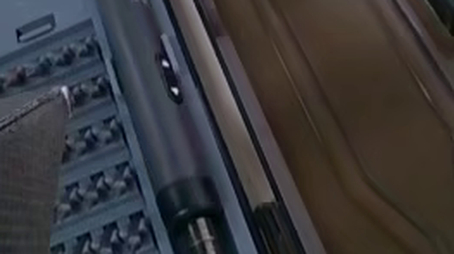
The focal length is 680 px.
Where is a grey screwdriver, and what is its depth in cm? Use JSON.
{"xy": [187, 197], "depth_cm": 18.4}
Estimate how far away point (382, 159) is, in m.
0.192
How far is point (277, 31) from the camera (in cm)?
22.3
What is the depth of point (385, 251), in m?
0.178
